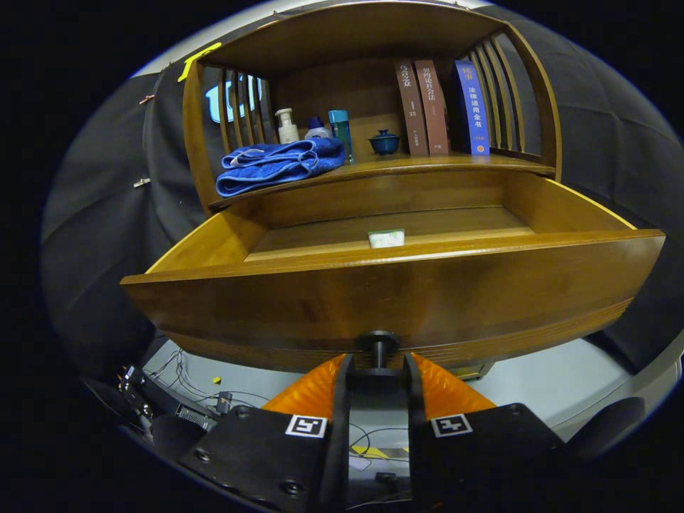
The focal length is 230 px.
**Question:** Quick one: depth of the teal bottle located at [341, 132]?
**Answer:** The estimated depth of the teal bottle located at [341, 132] from the camera is 425 mm.

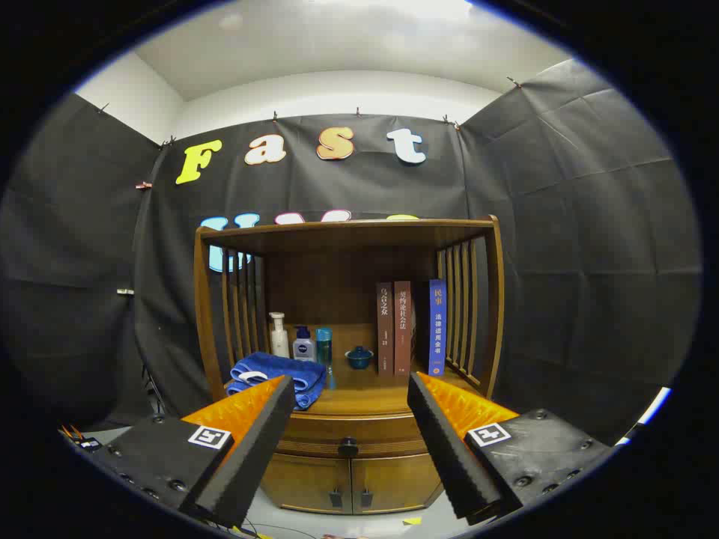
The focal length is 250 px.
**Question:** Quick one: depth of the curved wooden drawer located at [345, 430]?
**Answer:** The estimated depth of the curved wooden drawer located at [345, 430] from the camera is 351 mm.

